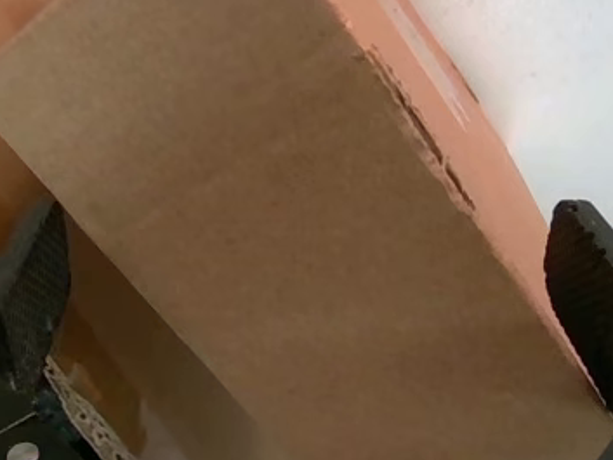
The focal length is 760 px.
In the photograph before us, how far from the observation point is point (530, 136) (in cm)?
38.6

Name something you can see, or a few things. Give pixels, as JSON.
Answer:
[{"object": "box", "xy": [292, 191]}]

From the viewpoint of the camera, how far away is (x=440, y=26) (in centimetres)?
34.9

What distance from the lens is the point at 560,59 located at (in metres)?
0.361

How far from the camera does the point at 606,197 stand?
41.0 cm

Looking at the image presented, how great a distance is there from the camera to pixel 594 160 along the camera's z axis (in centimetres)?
39.7

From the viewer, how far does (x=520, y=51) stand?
0.358 meters

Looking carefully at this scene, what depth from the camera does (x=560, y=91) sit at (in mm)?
372
